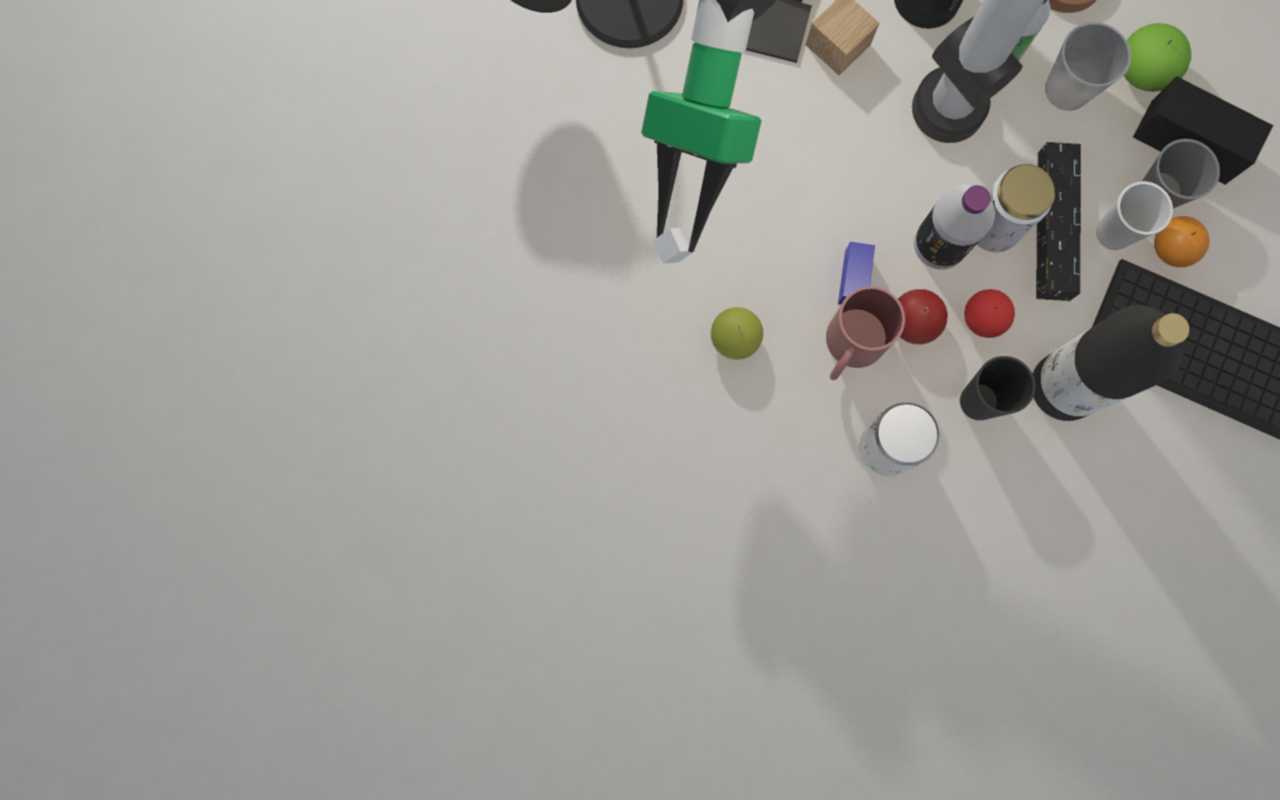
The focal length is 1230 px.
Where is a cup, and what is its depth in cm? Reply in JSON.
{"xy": [1089, 62], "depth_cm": 156.1}
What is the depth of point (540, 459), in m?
1.503
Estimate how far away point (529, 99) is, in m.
1.584
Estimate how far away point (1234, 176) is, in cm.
153.6
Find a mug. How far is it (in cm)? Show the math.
Position in the image: (865, 326)
Edges: (835, 357), (893, 295)
Span in pixels = sqrt((893 - 835)**2 + (357 - 295)**2) = 85 px
Physical span ~ 10.1 cm
Distance = focal length * physical span / span in pixels = 1230 * 10.1 / 85 = 146.2 cm
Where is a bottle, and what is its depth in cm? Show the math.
Position in the image: (1110, 362)
Edges: (1093, 326), (1128, 397)
Span in pixels = sqrt((1128 - 1093)**2 + (397 - 326)**2) = 79 px
Physical span ~ 8.4 cm
Distance = focal length * physical span / span in pixels = 1230 * 8.4 / 79 = 130.8 cm
